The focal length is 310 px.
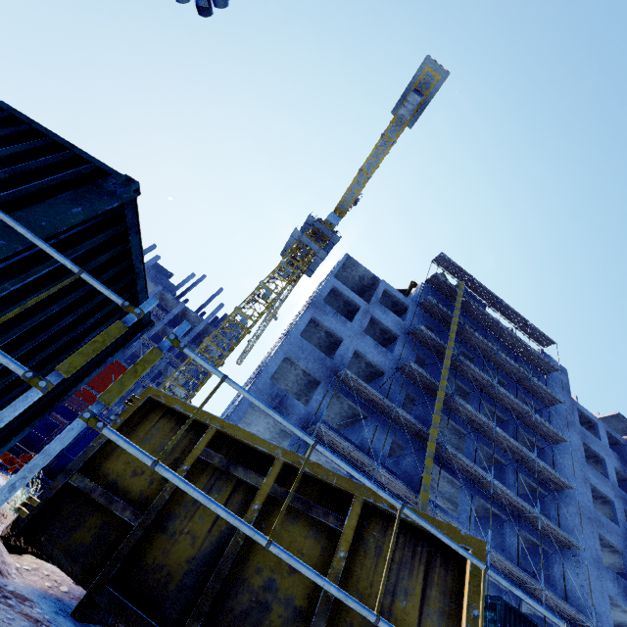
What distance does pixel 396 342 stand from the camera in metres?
25.6

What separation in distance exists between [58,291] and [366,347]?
862 inches

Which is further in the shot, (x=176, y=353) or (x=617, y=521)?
(x=176, y=353)

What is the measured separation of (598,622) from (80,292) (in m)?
33.7

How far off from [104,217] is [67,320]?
46.0 inches

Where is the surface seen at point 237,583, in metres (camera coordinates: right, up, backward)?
(-0.58, -2.06, -2.39)

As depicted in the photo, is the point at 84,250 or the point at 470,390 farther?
the point at 470,390

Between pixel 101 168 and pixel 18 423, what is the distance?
2876mm

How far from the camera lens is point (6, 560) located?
90.7 inches

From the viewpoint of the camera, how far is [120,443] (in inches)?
53.2

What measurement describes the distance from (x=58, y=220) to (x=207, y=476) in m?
2.53

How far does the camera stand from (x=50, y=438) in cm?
1048

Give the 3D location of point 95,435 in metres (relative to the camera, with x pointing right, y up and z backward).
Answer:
(-7.79, -4.36, -11.20)

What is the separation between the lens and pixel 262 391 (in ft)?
59.8

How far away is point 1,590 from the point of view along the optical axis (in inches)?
76.6

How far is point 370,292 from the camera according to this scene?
99.0 ft

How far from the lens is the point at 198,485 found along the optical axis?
2910 mm

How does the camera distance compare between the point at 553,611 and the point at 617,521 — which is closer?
the point at 553,611

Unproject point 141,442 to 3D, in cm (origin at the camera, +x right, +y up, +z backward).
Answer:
(-177, -133, -323)

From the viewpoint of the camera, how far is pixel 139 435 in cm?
328

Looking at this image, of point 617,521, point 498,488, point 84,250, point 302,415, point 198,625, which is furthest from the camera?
point 617,521

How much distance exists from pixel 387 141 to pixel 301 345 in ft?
114

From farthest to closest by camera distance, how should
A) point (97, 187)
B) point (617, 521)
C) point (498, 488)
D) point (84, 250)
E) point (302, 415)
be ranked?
point (617, 521) > point (498, 488) > point (302, 415) > point (84, 250) > point (97, 187)
